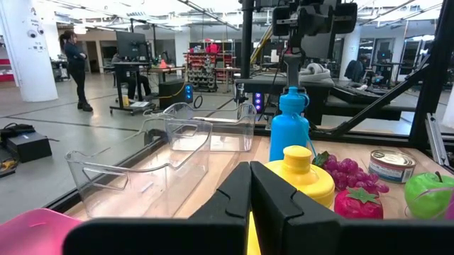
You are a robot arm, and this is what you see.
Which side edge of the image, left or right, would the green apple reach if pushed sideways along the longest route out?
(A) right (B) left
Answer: B
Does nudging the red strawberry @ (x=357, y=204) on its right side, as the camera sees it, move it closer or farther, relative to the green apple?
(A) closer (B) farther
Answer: B
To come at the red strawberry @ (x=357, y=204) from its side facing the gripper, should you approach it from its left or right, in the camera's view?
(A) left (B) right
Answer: A
